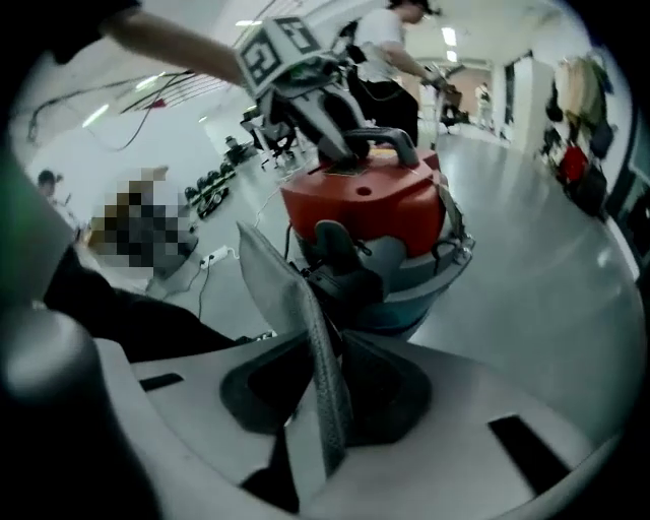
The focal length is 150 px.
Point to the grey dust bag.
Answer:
[293, 295]

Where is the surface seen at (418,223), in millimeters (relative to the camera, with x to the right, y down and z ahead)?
(92, -32, 137)

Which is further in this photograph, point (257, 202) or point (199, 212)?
point (199, 212)

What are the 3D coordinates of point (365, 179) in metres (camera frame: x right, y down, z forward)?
(0.040, -0.079, 0.145)

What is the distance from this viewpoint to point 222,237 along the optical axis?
1155 mm

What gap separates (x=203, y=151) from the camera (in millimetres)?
2681

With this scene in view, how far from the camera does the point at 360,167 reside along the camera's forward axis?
171 mm

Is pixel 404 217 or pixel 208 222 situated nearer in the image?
pixel 404 217

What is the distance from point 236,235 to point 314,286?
1.20 m

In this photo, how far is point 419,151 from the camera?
188mm

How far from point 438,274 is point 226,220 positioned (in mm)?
1690

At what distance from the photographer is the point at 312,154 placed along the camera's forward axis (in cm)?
221.2

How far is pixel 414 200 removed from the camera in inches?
5.02

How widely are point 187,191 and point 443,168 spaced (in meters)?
4.58

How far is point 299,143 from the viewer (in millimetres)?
2533

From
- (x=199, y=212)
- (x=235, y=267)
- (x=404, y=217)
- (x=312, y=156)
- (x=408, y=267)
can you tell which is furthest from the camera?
(x=312, y=156)

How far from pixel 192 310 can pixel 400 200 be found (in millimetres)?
1072

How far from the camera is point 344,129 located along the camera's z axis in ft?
0.60
